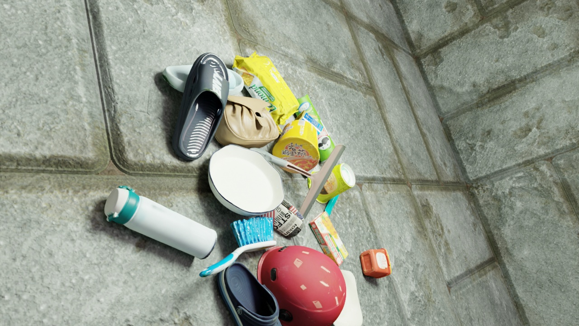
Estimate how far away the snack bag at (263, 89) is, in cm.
128.4
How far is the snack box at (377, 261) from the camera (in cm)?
137.8
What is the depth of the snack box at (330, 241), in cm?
126.7
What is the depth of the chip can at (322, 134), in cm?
142.2
